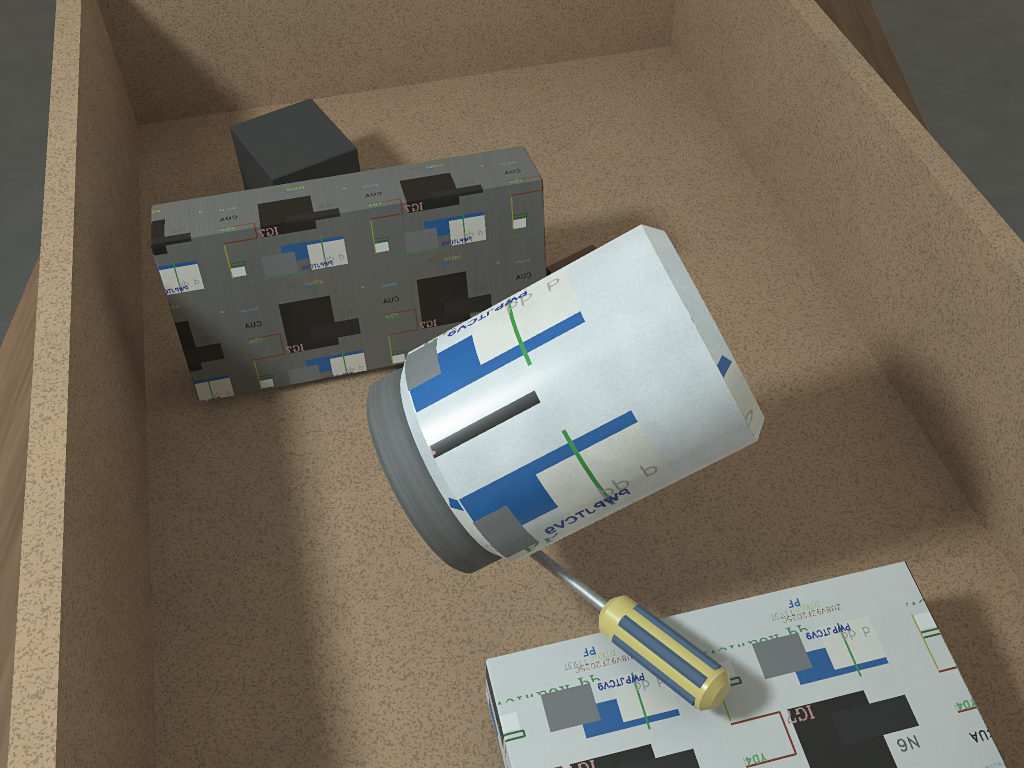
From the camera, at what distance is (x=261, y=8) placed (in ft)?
2.225

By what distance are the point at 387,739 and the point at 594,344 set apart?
0.622 ft

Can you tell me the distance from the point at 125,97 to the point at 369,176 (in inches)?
10.00

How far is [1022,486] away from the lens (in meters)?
0.461

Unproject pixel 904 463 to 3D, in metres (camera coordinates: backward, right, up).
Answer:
(-0.521, 0.189, -0.038)

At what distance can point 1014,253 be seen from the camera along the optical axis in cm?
44.6

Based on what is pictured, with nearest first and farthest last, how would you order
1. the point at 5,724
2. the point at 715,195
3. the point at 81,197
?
the point at 5,724
the point at 81,197
the point at 715,195

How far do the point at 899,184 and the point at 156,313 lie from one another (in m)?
0.394

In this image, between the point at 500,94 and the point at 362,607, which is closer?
the point at 362,607

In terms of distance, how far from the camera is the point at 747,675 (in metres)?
0.400

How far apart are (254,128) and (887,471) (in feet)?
1.286

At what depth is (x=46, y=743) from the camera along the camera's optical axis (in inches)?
12.25

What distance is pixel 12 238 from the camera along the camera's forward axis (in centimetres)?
157.2

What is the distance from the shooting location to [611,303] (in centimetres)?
35.8

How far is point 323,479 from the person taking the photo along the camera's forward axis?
51.9cm

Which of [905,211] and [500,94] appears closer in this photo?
[905,211]

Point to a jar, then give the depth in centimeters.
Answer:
(560, 405), 35.7 centimeters

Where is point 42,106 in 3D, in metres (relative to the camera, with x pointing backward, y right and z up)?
(-1.796, -0.782, 0.462)
